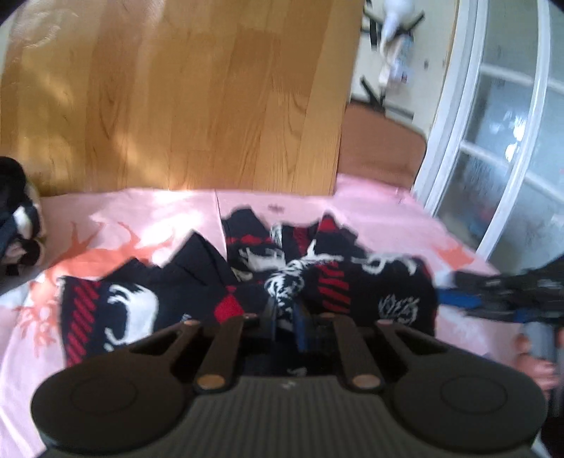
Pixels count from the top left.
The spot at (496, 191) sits 607 mm from the camera.
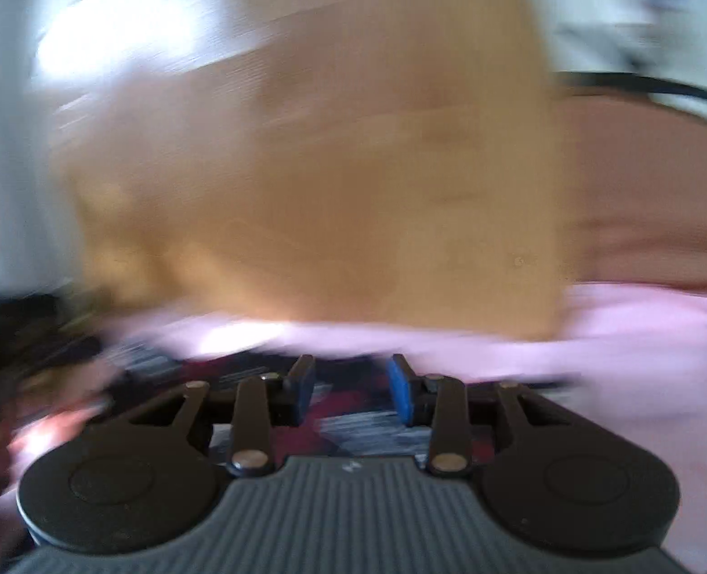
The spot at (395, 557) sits 34 mm from the camera.
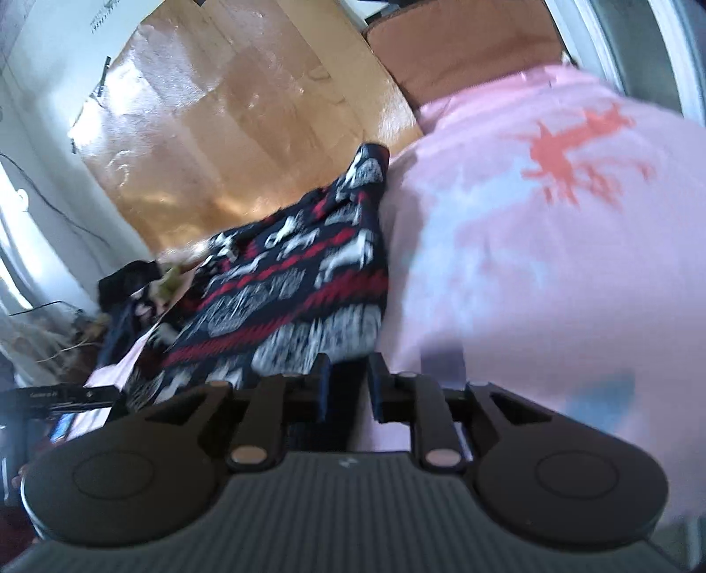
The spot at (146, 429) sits 56 mm from the camera.
